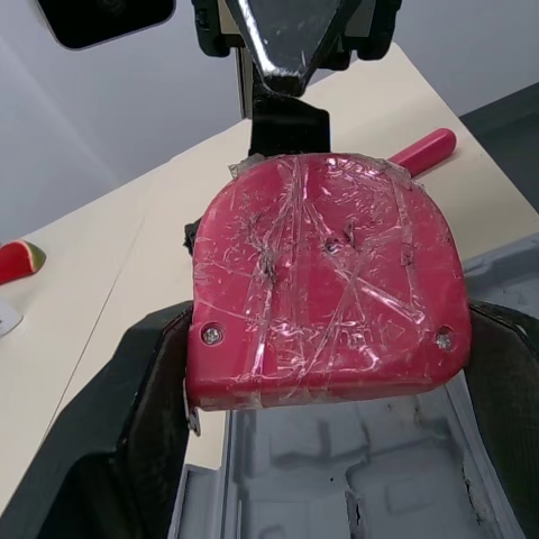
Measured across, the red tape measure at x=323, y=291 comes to 5.5 cm.
